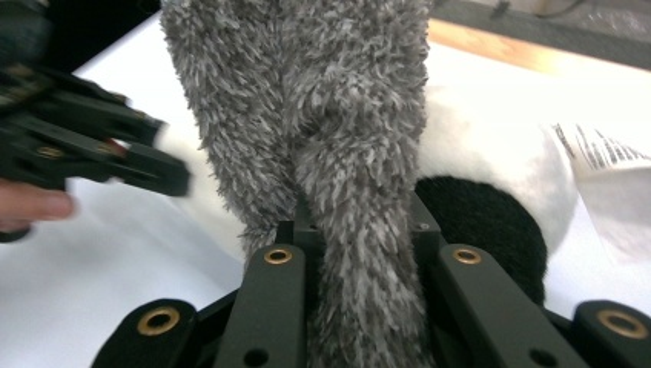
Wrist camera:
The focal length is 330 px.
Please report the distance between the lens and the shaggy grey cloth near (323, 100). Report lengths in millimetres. About 79 millimetres
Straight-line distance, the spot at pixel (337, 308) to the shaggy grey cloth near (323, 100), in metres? About 0.047 metres
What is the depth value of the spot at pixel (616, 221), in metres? About 0.236 metres
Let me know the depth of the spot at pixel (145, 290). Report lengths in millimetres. About 266 millimetres
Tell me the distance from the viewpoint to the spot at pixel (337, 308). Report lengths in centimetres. About 7.2 centimetres
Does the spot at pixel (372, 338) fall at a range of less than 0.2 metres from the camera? Yes
